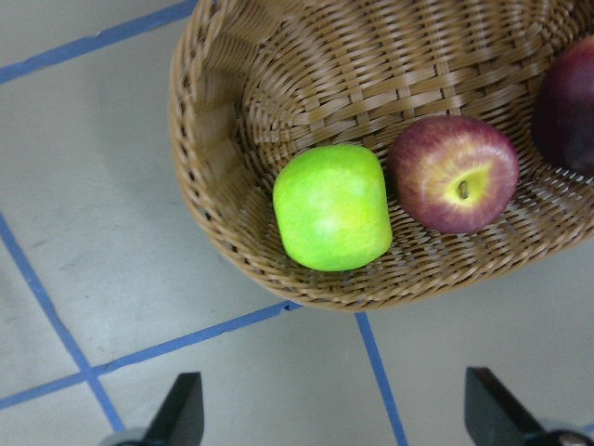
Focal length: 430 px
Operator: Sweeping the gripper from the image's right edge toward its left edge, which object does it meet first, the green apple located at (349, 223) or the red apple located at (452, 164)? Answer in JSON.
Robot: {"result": "the red apple"}
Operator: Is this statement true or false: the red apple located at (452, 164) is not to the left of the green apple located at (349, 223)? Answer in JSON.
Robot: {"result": "true"}
